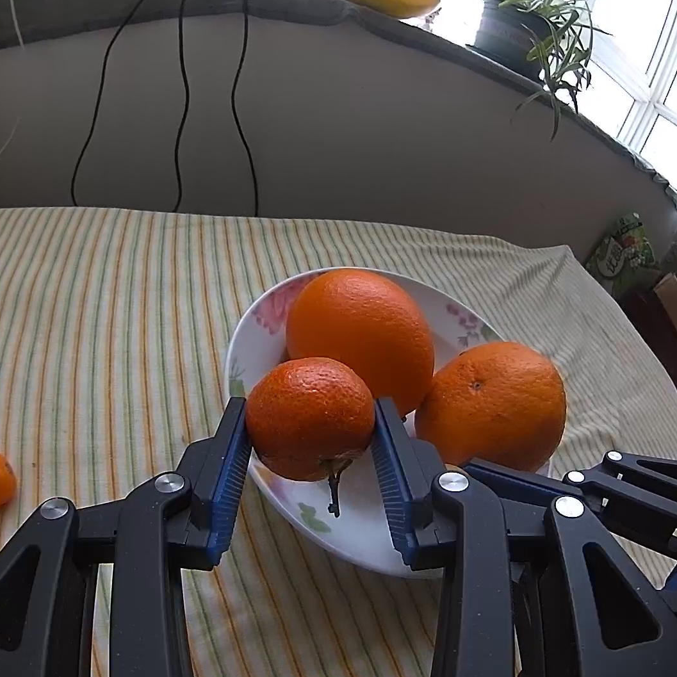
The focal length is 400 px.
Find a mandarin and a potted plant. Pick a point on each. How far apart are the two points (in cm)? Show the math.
Mandarin: pixel (310, 416), depth ≈ 9.6 cm
Potted plant: pixel (518, 29), depth ≈ 41.6 cm
Offset in the image plane ≈ 53.4 cm
Depth offset = 41.6 − 9.6 = 32.0 cm
Total distance = √(offset in the image plane² + depth offset²) = √(53.4² + 32.0²) = 62.3 cm
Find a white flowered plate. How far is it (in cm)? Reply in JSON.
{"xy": [351, 528], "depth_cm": 13.5}
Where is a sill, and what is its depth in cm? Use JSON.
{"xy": [166, 3], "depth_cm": 28.5}
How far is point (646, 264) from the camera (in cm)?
63.7
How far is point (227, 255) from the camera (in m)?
0.271
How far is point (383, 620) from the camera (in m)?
0.123
